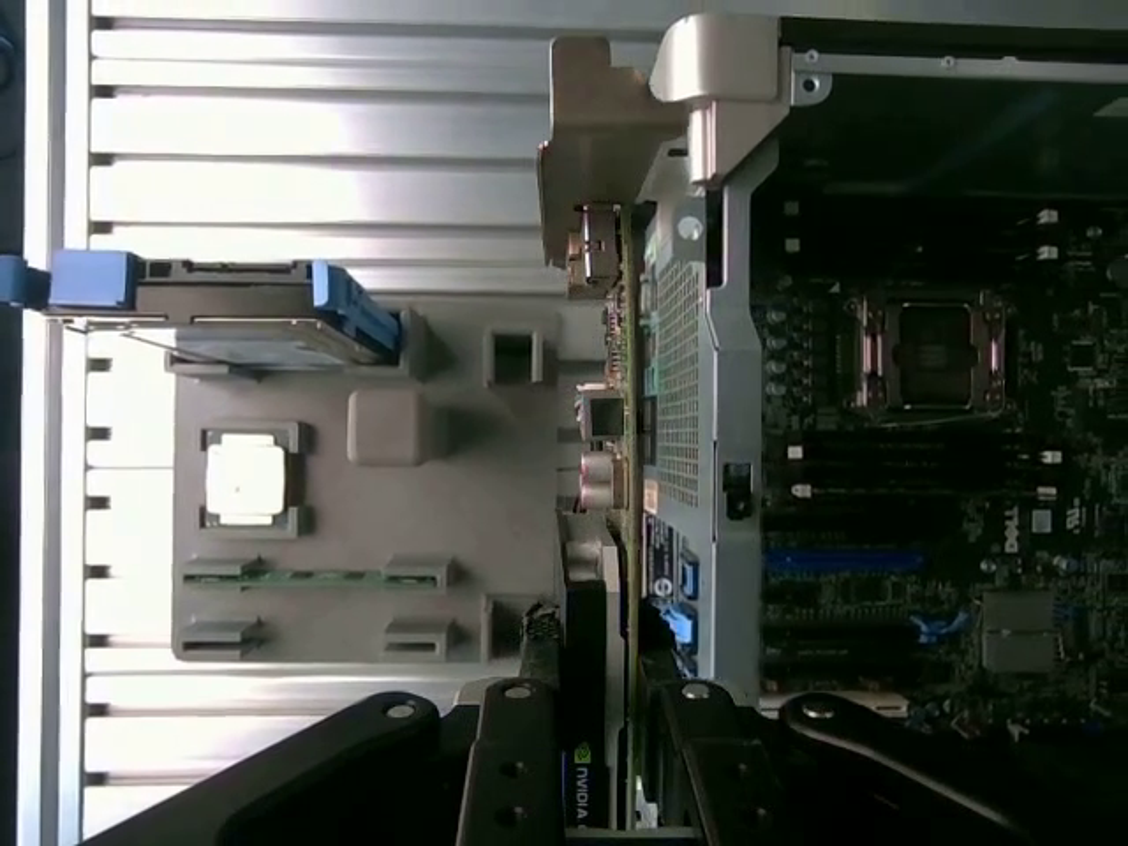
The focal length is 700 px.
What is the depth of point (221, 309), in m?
0.249
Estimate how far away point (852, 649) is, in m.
0.393
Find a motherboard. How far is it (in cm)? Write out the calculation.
Position in the image: (945, 335)
Opposite edges: (938, 200), (938, 727)
Size in the image = 727 - 200 = 527 px
True size ~ 30.2 cm
Depth = focal length * true size / size in the image = 700 * 30.2 / 527 = 40.1 cm
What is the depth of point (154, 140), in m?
0.404
